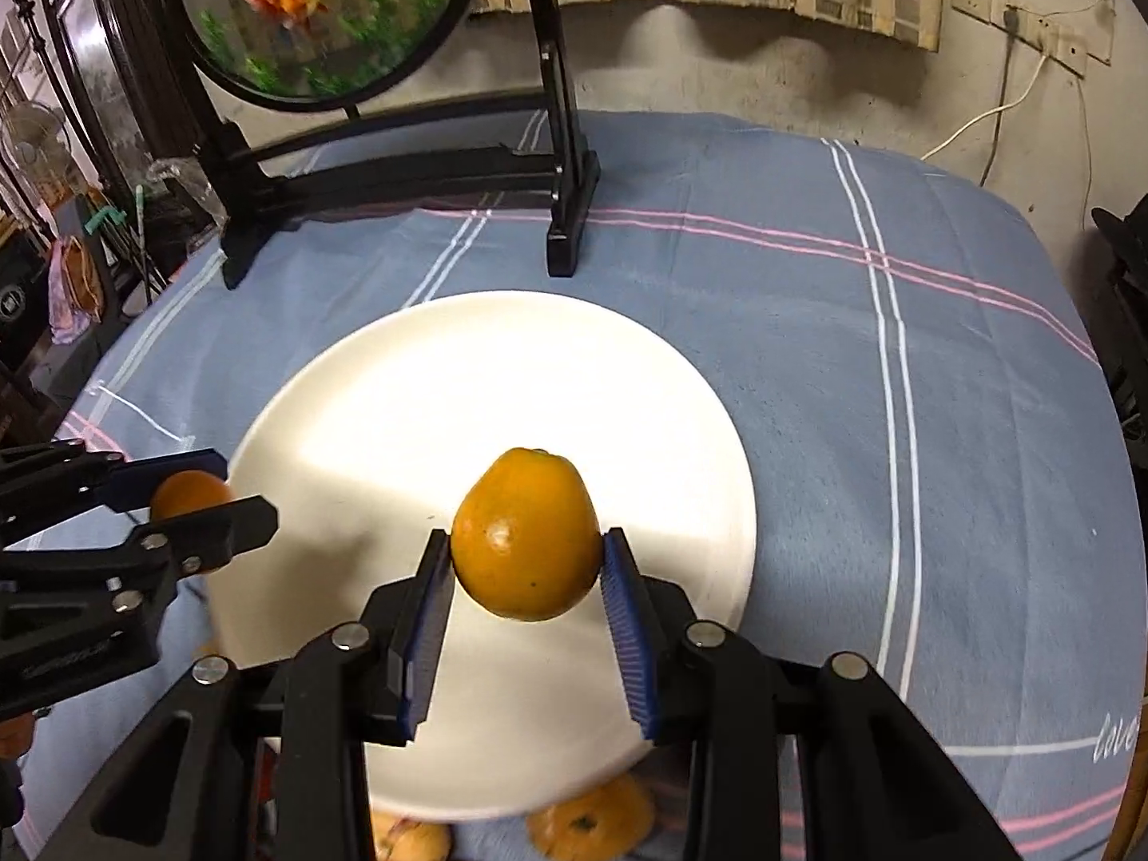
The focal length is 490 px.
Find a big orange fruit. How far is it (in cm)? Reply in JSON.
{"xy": [526, 529], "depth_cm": 10.7}
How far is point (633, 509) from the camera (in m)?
0.208
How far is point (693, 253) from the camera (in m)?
0.299
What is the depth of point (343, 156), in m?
0.522
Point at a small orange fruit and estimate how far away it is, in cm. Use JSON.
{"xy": [592, 828], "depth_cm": 12.5}
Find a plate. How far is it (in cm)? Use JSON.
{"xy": [370, 446], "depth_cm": 25.6}
